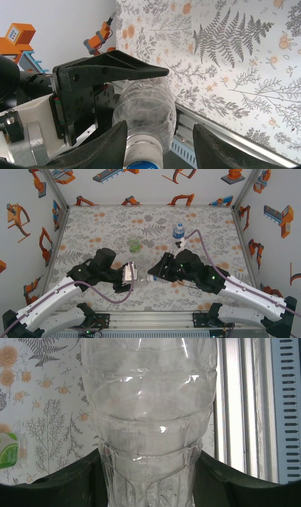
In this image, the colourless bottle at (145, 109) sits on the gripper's left.
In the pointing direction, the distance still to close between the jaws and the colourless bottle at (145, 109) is 0.028 m.
